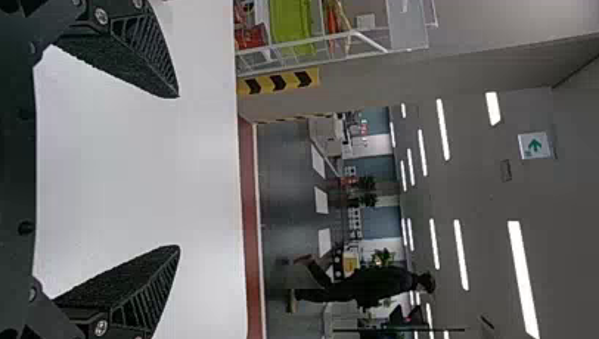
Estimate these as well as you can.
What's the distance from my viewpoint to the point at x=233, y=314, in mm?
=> Somewhere near 537 mm.
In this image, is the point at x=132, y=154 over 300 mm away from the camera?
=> yes
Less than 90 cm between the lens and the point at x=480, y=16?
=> no
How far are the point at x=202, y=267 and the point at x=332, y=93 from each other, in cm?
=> About 224.3 cm, straight-line.
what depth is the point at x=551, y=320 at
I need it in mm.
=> The depth is 3039 mm.
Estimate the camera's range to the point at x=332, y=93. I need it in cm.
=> About 254.2 cm from the camera.
